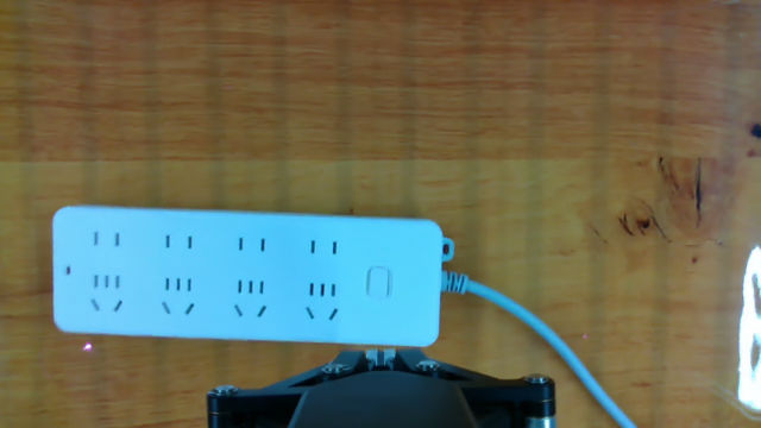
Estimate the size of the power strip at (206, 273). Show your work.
Actual span ≈ 22.3 cm
Edges: (54, 268), (440, 283)
Apparent span = √((440 − 54)² + (283 − 268)²) = 386 px
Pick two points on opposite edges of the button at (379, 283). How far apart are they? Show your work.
Actual span ≈ 1.8 cm
Edges: (379, 268), (379, 299)
Apparent span = 299 − 268 = 31 px
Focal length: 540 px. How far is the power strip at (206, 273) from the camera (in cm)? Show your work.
Depth = focal length × actual span / apparent span = 540 × 22.3 / 386 = 31.2 cm
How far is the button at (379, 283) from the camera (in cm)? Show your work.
Depth = focal length × actual span / apparent span = 540 × 1.8 / 31 = 31.4 cm
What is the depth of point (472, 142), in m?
0.333
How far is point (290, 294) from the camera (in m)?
0.311
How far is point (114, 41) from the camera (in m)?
0.329
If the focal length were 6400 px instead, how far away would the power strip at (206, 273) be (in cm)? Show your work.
Depth = focal length × actual span / apparent span = 6400 × 22.3 / 386 = 369.7 cm
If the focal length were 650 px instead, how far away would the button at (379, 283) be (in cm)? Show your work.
Depth = focal length × actual span / apparent span = 650 × 1.8 / 31 = 37.7 cm
